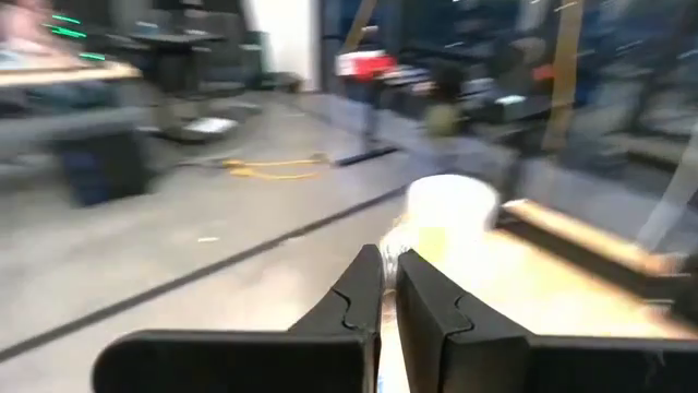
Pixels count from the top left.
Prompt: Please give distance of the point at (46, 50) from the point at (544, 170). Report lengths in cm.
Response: Somewhere around 400.7 centimetres.

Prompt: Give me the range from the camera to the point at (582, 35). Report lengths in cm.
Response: I'd estimate 295.5 centimetres.

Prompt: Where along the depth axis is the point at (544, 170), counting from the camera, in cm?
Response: It's about 318.3 centimetres away.

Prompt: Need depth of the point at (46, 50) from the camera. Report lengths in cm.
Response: Looks like 241.5 centimetres.

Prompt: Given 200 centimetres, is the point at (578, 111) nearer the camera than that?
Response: No

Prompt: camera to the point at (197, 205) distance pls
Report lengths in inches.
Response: It's about 96.0 inches away.

